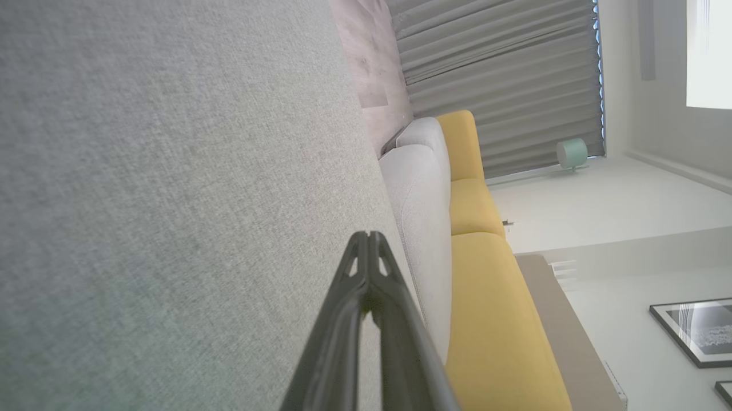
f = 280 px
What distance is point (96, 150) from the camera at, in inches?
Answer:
3.7
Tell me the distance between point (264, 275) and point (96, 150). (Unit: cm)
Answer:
9.0
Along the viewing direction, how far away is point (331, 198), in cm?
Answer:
23.4
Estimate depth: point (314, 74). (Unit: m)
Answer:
0.252
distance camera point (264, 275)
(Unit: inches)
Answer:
6.1
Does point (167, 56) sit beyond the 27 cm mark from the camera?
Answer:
no
